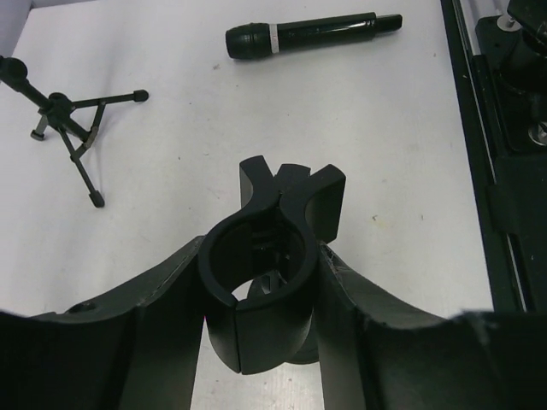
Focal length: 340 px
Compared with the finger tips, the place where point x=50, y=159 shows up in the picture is higher.
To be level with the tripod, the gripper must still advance 257 mm.
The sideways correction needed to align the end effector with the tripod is 257 mm to the left.
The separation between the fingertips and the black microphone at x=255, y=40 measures 386 mm.
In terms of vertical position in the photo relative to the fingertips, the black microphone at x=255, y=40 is further up.
